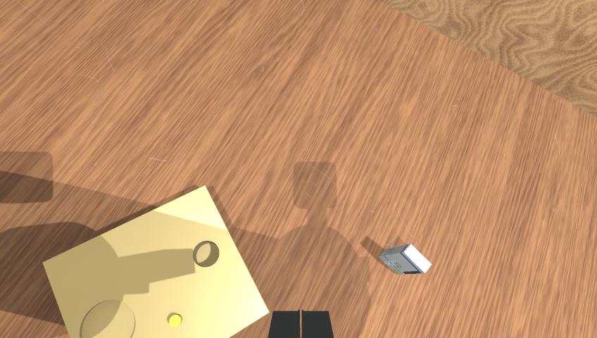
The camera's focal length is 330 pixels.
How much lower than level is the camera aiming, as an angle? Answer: ~70 deg
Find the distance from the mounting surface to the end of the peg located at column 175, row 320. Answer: ~7 millimetres
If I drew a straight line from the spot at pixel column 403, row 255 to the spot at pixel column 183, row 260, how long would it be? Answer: ~194 millimetres
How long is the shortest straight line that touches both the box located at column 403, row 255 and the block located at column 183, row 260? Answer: ~124 millimetres
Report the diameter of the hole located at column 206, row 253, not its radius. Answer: ~23 millimetres
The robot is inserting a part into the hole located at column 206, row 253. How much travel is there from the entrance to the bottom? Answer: ~22 millimetres
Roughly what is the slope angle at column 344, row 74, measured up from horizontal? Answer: ~0 deg
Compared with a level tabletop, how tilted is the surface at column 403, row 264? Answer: ~90 deg
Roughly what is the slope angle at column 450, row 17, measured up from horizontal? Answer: ~90 deg
